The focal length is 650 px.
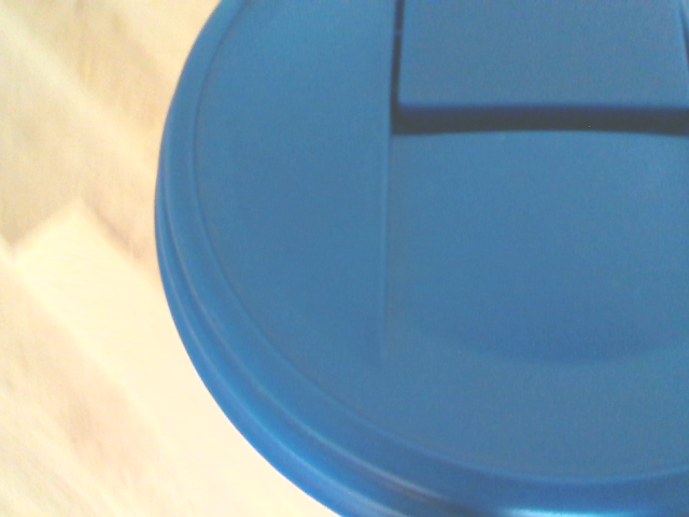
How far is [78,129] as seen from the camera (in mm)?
389

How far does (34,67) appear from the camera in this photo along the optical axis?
15.35 inches

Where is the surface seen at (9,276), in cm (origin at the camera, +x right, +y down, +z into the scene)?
(-19.3, 1.4, 37.9)

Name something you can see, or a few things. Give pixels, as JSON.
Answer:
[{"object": "blue lid", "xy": [452, 269]}]

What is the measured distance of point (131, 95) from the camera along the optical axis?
393 mm

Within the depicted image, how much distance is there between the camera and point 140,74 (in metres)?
0.394

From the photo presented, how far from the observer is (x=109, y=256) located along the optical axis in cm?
38.5

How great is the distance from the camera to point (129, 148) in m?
0.390

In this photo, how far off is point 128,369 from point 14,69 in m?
0.190

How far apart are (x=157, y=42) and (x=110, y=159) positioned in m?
0.077

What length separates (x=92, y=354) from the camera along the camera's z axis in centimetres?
38.0

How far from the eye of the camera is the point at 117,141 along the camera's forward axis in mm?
390

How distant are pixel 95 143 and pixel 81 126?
0.044 ft

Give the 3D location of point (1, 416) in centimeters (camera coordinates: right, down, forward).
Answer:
(-19.5, 9.3, 37.4)
